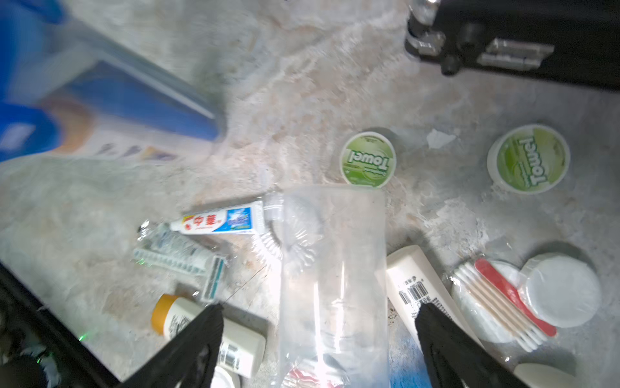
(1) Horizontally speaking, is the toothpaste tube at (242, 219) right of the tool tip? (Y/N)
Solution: N
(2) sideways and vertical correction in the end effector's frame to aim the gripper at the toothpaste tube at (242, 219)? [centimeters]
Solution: 7.2 centimeters to the left and 2.7 centimeters down
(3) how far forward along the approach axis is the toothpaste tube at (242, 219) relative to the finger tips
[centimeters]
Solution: 11.3 centimeters
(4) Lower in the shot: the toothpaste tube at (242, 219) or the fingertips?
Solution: the fingertips
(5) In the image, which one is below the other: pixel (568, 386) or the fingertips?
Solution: pixel (568, 386)
